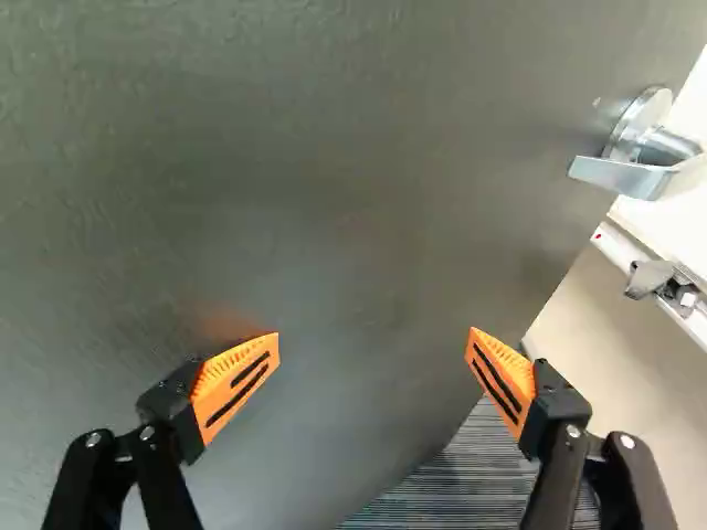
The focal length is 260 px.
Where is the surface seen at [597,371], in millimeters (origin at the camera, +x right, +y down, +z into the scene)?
(800, 326, 882)

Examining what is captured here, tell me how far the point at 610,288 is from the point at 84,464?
120.8cm

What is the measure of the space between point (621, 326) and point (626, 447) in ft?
3.373

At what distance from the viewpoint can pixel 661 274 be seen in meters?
0.529

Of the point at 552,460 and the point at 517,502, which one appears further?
the point at 517,502

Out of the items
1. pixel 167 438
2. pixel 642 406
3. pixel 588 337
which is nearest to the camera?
pixel 167 438

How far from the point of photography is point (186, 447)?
104 mm

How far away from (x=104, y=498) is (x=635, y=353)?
1145 mm

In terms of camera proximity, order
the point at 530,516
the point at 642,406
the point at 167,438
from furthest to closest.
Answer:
1. the point at 642,406
2. the point at 167,438
3. the point at 530,516

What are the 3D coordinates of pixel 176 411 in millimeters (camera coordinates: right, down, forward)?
(-79, 57, 109)

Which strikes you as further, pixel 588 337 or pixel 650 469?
pixel 588 337

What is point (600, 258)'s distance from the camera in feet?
2.985

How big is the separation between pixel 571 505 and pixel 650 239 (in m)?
0.842

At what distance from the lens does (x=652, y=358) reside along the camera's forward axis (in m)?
0.720

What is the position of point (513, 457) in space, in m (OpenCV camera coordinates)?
(0.514, 0.624, 0.886)

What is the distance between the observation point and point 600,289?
2.946ft

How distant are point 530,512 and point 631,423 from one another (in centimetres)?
107.5

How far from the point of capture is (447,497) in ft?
2.632

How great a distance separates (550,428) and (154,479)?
14.9 cm

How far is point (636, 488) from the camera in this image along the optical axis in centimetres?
8.0

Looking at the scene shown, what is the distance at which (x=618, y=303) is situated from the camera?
83.2cm

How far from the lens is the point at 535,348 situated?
3.850 ft
